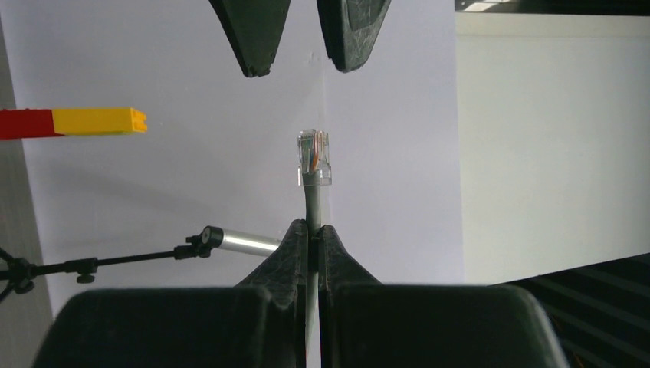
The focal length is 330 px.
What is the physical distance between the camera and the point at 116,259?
0.500 meters

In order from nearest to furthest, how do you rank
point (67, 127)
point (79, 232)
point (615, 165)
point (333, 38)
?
point (333, 38) < point (67, 127) < point (79, 232) < point (615, 165)

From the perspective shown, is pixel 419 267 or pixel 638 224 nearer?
pixel 419 267

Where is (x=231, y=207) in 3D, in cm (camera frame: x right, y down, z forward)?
(-19.6, 4.2, 73.0)

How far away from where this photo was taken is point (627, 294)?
1386mm

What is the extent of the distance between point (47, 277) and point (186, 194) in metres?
0.298

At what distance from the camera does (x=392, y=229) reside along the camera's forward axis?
0.826m

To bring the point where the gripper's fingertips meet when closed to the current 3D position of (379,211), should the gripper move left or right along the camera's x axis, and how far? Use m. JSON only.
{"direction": "right", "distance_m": 0.145}

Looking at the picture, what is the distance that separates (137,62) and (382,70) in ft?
1.722

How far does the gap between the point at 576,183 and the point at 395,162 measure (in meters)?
0.691

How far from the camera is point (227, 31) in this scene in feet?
0.455

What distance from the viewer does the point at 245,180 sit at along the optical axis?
73.1cm

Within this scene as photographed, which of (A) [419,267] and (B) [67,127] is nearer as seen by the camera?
(B) [67,127]

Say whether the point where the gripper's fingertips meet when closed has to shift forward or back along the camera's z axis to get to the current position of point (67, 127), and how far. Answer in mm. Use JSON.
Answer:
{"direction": "forward", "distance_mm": 292}

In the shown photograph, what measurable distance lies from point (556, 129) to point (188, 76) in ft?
3.459

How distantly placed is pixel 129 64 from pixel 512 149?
39.75 inches

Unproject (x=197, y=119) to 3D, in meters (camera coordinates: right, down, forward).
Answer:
(-0.259, -0.145, 0.694)

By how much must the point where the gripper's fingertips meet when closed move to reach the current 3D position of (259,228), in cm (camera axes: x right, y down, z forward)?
(-13.6, 7.2, 60.1)

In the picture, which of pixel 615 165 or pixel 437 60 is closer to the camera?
pixel 437 60

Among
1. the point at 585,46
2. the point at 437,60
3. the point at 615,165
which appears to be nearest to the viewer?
the point at 437,60

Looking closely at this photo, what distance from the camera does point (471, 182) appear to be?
0.948 metres

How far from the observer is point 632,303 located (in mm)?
1372

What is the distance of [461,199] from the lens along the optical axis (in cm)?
86.9

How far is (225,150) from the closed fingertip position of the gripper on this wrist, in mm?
608

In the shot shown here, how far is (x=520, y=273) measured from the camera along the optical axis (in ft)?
3.408

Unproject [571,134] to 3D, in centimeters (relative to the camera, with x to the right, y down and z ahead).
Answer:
(78.9, -16.9, 103.3)

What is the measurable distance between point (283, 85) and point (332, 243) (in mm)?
670
